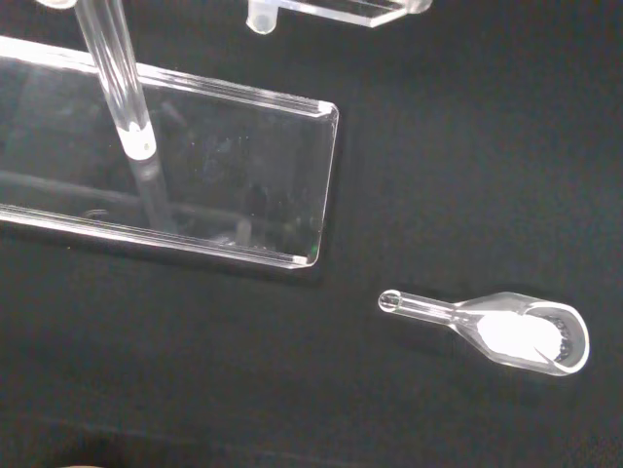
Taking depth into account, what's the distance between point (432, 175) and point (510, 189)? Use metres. about 0.045 m
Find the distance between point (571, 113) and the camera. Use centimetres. about 36.0 cm
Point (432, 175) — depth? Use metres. about 0.333 m
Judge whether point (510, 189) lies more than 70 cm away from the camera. no
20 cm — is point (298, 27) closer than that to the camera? no
